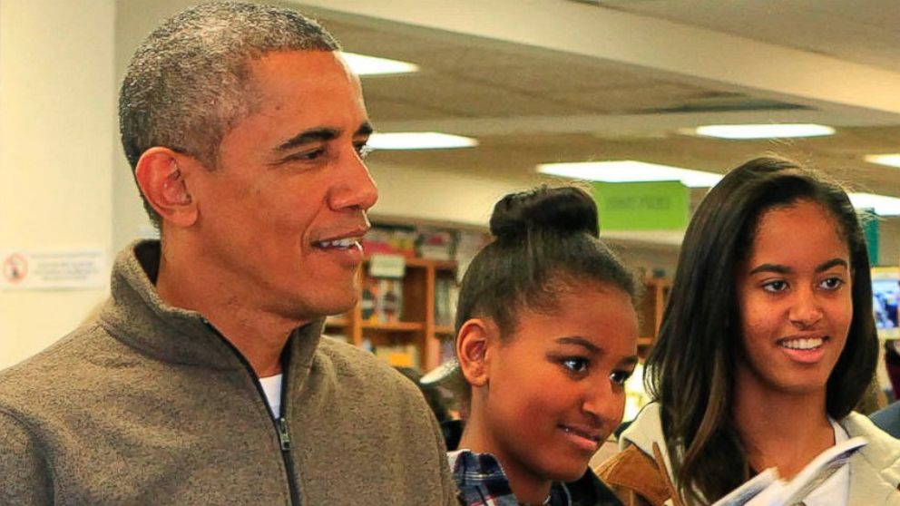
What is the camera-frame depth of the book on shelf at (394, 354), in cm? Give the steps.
Edges: (374, 352), (419, 352)
Real size parallel to the image plane ≈ 35.9 cm
Size in pixels = 419 - 374 = 45 px
Focal length ≈ 1530 px
Distance from the camera = focal length × real size / size in pixels = 1530 × 35.9 / 45 = 1220.6 cm
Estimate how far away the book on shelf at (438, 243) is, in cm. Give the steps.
Edges: (415, 244), (455, 244)
Real size parallel to the image plane ≈ 32.6 cm
Size in pixels = 455 - 415 = 40 px
Distance from the camera = focal length × real size / size in pixels = 1530 × 32.6 / 40 = 1247.0 cm
